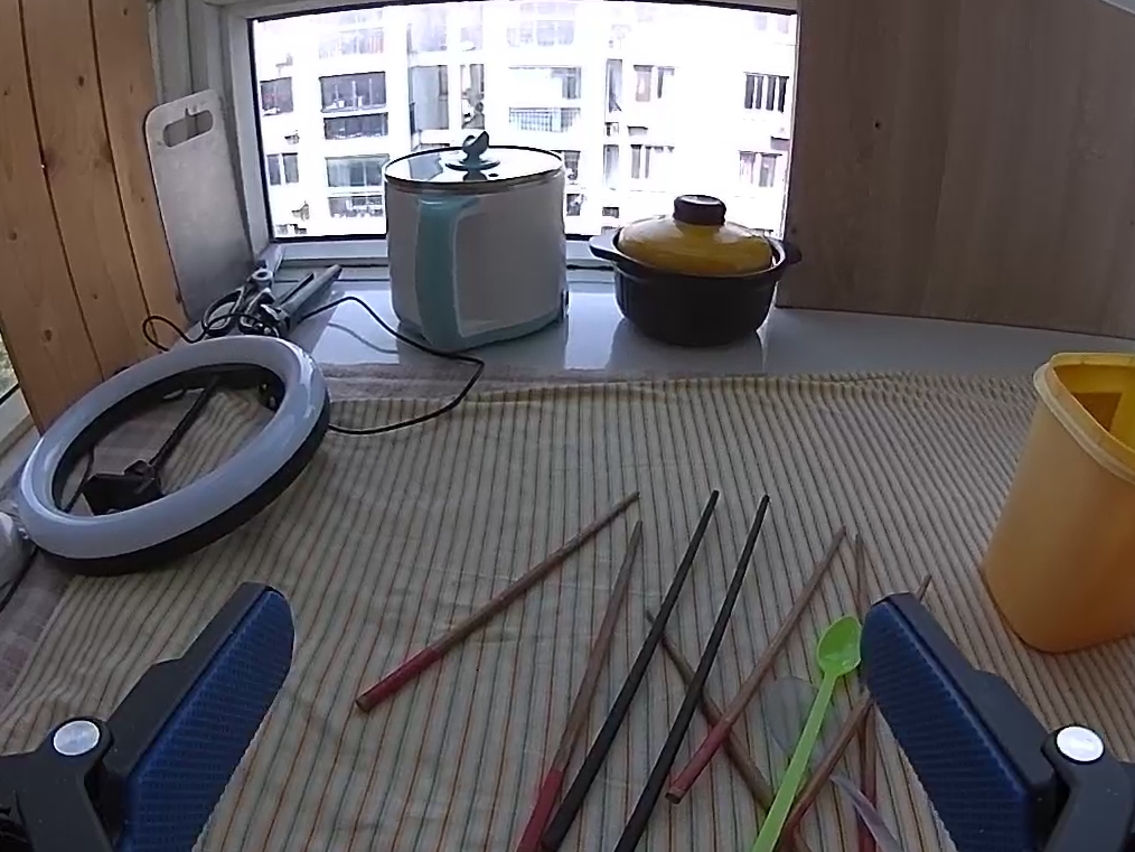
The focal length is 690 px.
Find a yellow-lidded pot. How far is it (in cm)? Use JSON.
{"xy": [700, 260], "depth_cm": 58.0}
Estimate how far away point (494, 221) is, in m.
0.55
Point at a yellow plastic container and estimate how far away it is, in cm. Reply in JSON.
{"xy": [1117, 498], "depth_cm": 24.4}
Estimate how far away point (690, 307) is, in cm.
59.1
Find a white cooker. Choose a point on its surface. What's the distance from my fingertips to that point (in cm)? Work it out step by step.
Where the fingertips would meet: at (568, 577), depth ≈ 13.1 cm
White cooker: at (479, 252), depth ≈ 55.3 cm
Ahead = object depth − fingertip depth = 55.3 − 13.1 = 42.2 cm
Right of the fingertips ≈ -7.3 cm
Down from the fingertips ≈ -15.3 cm
Distance = √(ahead² + right² + down²) = √(42.2² + (-7.3)² + (-15.3)²) = 45.5 cm
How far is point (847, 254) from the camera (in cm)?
67.4
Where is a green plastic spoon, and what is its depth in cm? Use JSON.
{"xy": [798, 756], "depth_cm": 26.4}
